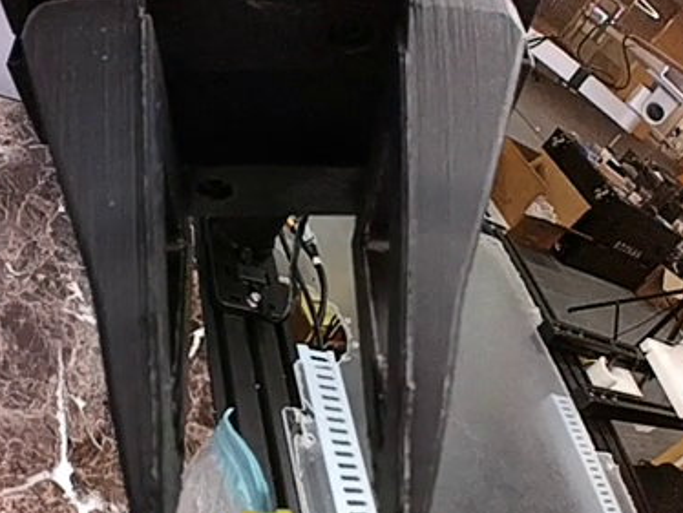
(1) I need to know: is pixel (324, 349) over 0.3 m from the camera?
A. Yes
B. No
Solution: A
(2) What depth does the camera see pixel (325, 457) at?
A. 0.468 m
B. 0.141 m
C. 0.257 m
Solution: A
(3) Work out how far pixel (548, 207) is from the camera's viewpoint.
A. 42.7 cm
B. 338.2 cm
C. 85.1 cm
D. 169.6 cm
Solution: B
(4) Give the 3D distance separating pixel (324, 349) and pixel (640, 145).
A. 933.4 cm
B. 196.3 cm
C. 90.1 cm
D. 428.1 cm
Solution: D
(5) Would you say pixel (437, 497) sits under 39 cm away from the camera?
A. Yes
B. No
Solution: B
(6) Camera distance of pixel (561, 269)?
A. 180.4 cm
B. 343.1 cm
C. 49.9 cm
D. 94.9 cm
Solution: B
